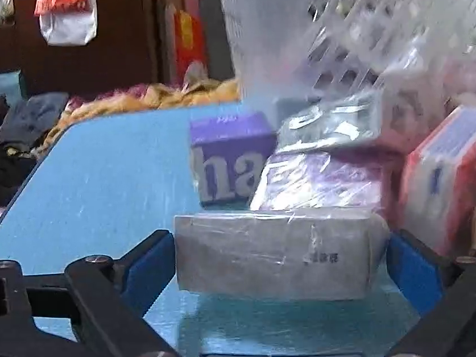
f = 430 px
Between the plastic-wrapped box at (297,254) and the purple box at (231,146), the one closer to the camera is the plastic-wrapped box.
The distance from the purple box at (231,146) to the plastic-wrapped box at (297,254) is 4.1 in.
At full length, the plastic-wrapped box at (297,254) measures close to 2.8 in.
